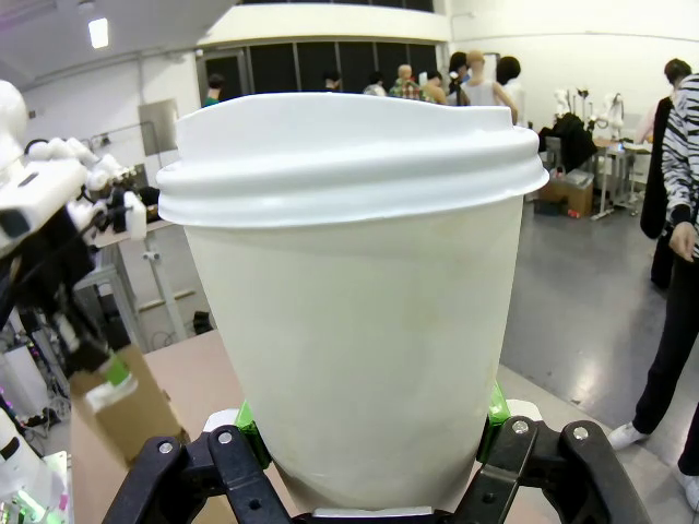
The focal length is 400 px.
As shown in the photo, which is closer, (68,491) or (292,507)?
(292,507)

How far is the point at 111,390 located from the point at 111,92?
250.66 inches

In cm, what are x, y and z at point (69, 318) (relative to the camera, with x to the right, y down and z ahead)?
(-23.0, 3.9, 26.7)

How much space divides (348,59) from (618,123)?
14.315 ft

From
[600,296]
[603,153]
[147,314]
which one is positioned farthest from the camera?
[603,153]

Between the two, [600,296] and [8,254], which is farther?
[600,296]

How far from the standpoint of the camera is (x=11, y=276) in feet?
0.661

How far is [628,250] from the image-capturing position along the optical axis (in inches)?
119.56

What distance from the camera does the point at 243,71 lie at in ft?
18.770

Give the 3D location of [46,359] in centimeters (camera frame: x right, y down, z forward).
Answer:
(-175.4, 51.6, 177.5)

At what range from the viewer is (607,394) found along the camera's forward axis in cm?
161.9

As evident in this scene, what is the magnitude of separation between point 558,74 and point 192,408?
640.2 centimetres

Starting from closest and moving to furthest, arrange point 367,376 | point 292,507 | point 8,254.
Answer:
point 367,376 < point 8,254 < point 292,507

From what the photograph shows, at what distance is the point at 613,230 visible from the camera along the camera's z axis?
3468 mm

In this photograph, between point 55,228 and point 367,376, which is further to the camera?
point 55,228

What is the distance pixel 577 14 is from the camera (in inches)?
168.42

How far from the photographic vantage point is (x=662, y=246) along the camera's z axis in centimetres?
230.2

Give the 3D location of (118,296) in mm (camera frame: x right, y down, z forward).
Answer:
(-1253, 140, 1895)

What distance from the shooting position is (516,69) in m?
2.959

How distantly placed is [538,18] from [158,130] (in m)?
6.250

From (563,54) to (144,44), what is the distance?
611.2 centimetres

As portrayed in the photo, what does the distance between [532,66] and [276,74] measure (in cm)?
413.1

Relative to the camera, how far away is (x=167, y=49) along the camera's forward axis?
16.660 ft
